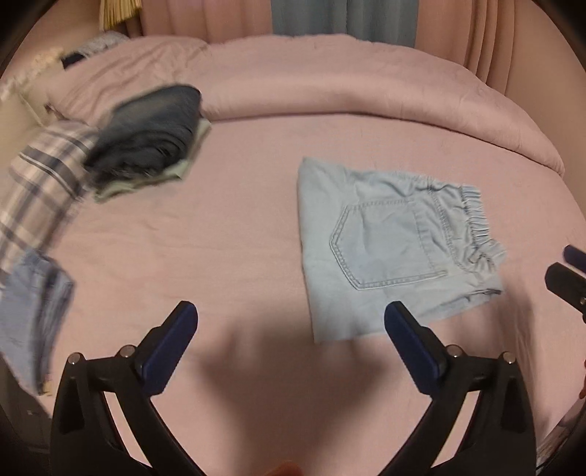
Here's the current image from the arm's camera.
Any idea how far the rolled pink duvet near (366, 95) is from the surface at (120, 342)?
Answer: 57.1 cm
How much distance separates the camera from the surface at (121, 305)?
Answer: 20.8 cm
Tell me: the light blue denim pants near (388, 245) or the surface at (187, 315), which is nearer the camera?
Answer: the surface at (187, 315)
